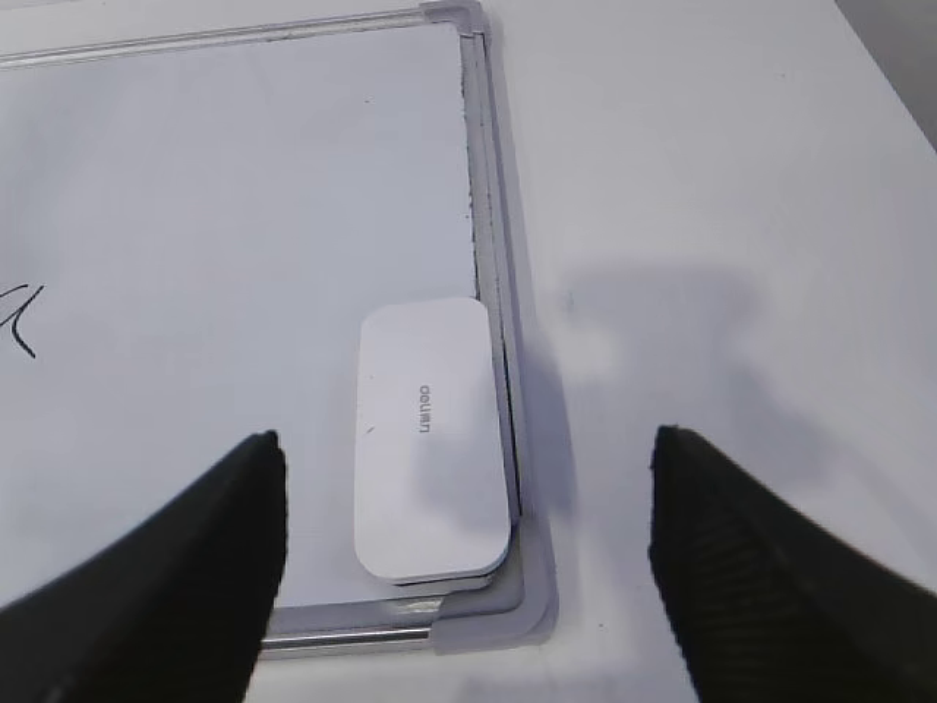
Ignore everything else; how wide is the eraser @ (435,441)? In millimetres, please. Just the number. 61
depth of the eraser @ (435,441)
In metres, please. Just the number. 0.296
